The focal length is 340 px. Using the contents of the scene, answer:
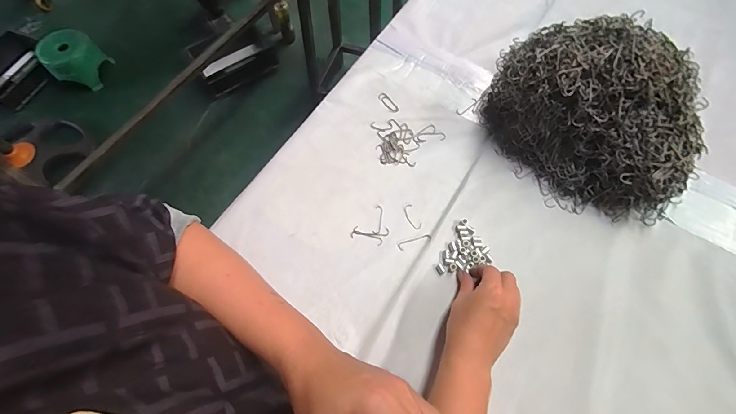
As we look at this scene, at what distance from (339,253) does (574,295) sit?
29.8cm

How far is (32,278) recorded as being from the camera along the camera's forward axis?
0.157m

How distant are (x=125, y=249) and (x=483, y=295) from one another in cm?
31.7

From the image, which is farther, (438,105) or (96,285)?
(438,105)

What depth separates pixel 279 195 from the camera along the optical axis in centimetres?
48.0

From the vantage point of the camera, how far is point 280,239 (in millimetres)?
450

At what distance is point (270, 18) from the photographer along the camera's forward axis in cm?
162.2

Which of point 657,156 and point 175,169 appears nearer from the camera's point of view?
point 657,156

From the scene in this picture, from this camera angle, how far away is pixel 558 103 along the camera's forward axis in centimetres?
42.1

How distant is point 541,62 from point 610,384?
0.387 meters

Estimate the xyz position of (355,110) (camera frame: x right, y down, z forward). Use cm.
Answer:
(-1.9, -15.3, 53.3)

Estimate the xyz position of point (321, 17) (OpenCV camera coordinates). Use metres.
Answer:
(-0.201, -0.828, 1.475)

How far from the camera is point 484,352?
33.7cm

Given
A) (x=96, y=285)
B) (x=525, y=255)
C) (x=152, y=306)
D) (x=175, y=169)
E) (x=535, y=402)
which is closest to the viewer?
(x=96, y=285)

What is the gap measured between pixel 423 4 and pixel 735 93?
0.534 m

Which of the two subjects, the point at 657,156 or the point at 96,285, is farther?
the point at 657,156

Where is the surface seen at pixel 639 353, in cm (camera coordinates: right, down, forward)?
(31.7, 17.2, 39.5)

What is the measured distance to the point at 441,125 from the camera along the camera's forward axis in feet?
1.718

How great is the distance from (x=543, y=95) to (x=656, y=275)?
0.269 meters

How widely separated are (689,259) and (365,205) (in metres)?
0.427

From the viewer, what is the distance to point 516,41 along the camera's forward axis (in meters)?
0.494

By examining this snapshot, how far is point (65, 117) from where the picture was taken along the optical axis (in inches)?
60.97

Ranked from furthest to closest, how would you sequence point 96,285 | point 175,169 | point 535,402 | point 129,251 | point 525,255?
point 175,169 → point 525,255 → point 535,402 → point 129,251 → point 96,285
